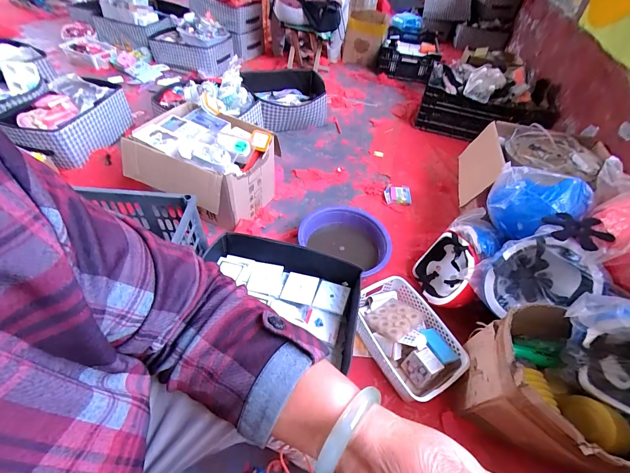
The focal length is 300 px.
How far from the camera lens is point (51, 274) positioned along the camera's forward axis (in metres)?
0.165

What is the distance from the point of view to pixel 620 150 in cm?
99.4

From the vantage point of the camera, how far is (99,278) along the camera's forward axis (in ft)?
0.669

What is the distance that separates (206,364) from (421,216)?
112.8 cm

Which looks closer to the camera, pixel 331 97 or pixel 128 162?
pixel 128 162

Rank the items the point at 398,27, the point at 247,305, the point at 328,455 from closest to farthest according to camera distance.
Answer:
the point at 328,455 < the point at 247,305 < the point at 398,27

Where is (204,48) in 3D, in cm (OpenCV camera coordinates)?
(-75.7, -128.9, 207.6)

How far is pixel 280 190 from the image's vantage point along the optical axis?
130.1cm

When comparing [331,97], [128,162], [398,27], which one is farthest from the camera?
[398,27]

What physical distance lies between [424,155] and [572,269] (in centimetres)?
85.2

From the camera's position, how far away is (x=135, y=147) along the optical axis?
3.127ft

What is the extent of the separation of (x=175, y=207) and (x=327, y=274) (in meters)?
0.453

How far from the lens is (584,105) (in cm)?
126.9

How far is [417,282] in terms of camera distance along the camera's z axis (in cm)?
97.6

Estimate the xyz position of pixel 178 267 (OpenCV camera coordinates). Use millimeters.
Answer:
(-125, 28, 277)

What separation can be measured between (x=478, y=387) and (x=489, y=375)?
0.038 m

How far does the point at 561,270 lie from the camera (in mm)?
756

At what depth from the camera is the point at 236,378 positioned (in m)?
0.252

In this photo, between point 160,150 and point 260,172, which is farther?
point 260,172

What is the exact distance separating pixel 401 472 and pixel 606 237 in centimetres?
74.8

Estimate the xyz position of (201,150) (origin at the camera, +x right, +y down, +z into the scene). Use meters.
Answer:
(-0.344, -0.259, 0.915)

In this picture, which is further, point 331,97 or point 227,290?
point 331,97

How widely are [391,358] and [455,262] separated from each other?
377 millimetres
